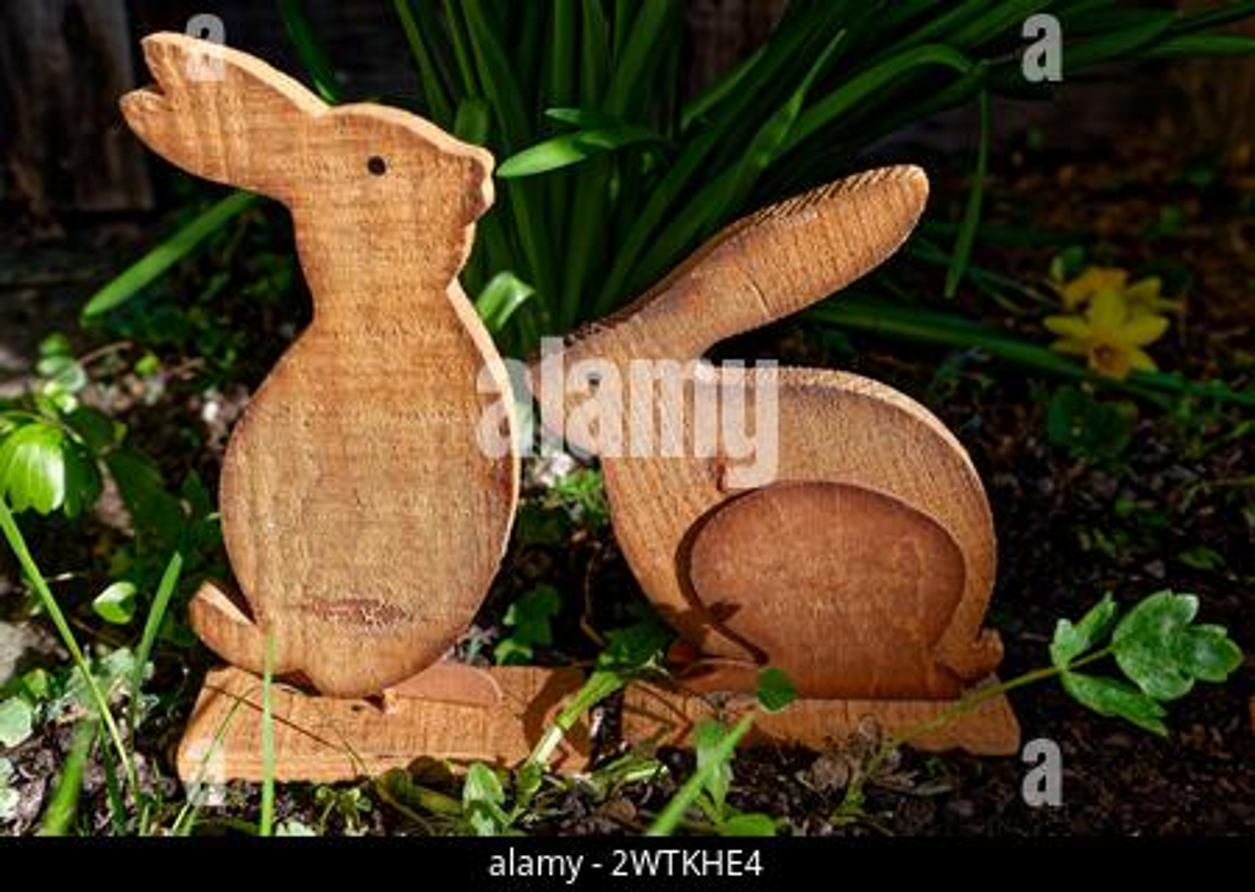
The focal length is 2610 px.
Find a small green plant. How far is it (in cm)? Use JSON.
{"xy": [1091, 642], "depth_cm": 87.1}
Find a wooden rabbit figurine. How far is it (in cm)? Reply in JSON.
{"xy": [352, 386], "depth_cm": 83.4}
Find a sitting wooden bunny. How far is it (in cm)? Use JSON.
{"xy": [835, 491], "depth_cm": 85.4}
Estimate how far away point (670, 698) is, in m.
0.901
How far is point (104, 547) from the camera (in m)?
1.010
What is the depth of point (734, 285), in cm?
81.6
